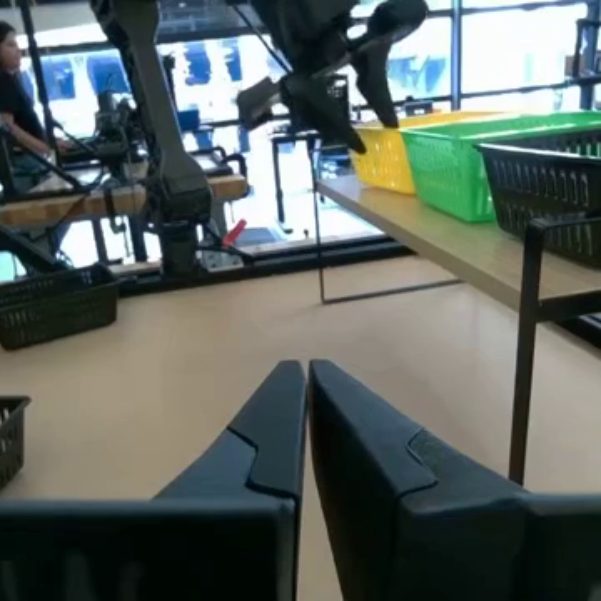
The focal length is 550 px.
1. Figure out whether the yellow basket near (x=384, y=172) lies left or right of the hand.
Right.
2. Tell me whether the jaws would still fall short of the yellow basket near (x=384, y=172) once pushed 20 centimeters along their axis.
Yep.
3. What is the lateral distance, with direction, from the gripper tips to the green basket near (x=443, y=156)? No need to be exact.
Right by 10 centimeters.
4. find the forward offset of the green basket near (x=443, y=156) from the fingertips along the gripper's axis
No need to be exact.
Approx. 27 centimeters.
